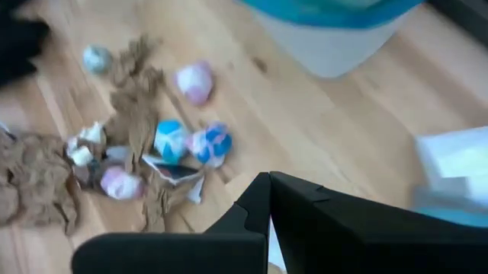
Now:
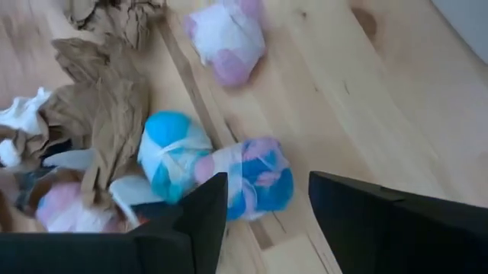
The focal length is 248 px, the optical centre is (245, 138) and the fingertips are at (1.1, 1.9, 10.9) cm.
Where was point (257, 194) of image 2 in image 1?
[214, 146]
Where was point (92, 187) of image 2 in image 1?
[131, 162]
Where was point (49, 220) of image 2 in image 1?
[108, 183]
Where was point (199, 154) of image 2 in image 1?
[185, 136]
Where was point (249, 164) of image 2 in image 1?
[209, 133]
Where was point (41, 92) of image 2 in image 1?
[97, 123]
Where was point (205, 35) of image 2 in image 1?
[183, 81]
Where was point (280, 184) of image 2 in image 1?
[225, 141]
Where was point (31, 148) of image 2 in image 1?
[97, 149]
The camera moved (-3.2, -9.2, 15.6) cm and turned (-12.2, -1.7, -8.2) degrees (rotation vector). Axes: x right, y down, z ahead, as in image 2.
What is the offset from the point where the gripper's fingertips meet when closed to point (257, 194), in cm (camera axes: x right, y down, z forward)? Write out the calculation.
Match in image 1: (214, 146)
Lens distortion: small
Corrected for the turn = (214, 146) rotated by (12.2, 1.7, 8.2) degrees = (224, 89)
Disparity in y = 89 - 194 = -105 px
Pixels from centre = 89 - 138 = -49 px
Depth = (focal length * move down - pixels from centre * move ahead) / disparity = (248 * (-9.2) - (-49) * 15.6) / (-105) = (-2281.6 - (-764.4)) / (-105) = -1517.2 / (-105) = 14.4 cm
Right of the camera = (x - centre x) * depth / focal length = (257 - 245) * 14.4 / 248 = 0.7 cm
Down from the camera = (y - centre y) * depth / focal length = (194 - 138) * 14.4 / 248 = 3.3 cm
From the fingertips = (right, down, depth) - fingertips = (0.7, 3.3, 14.4) - (1.1, 1.9, 10.9) = (-0.4, 1.4, 3.5) cm
Is that point where the fingertips would close? no
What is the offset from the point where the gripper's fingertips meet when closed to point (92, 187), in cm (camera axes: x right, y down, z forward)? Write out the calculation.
Match in image 1: (131, 162)
Lens distortion: small
Corrected for the turn = (131, 162) rotated by (12.2, 1.7, 8.2) degrees = (140, 93)
Disparity in y = 93 - 187 = -94 px
Pixels from centre = 93 - 138 = -45 px
Depth = (focal length * move down - pixels from centre * move ahead) / disparity = (248 * (-9.2) - (-45) * 15.6) / (-94) = (-2281.6 - (-702)) / (-94) = -1579.6 / (-94) = 16.8 cm
Right of the camera = (x - centre x) * depth / focal length = (92 - 245) * 16.8 / 248 = -10.4 cm
Down from the camera = (y - centre y) * depth / focal length = (187 - 138) * 16.8 / 248 = 3.3 cm
From the fingertips = (right, down, depth) - fingertips = (-10.4, 3.3, 16.8) - (1.1, 1.9, 10.9) = (-11.5, 1.4, 5.9) cm
Is that point where the fingertips would close? no
